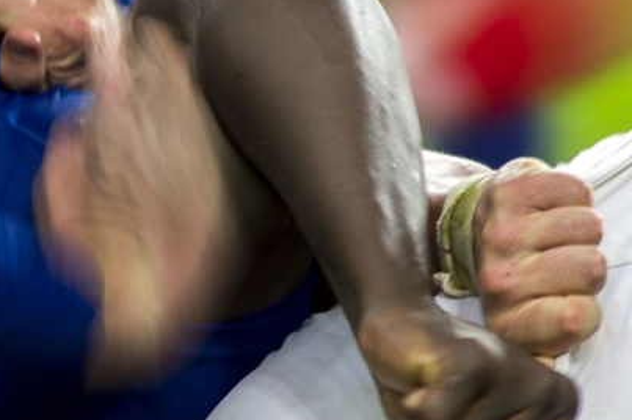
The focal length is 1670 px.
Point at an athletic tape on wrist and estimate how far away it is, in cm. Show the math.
Pixel: (460, 238)
Opposite edges: (452, 296), (466, 179)
Span in the image = √((466 - 452)² + (296 - 179)²) = 118 px
Real span ≈ 6.0 cm
Depth = focal length · real span / span in the image = 1670 · 6.0 / 118 = 84.9 cm
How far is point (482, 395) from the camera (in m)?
0.722
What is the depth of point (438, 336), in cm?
73.6
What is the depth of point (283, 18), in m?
0.835
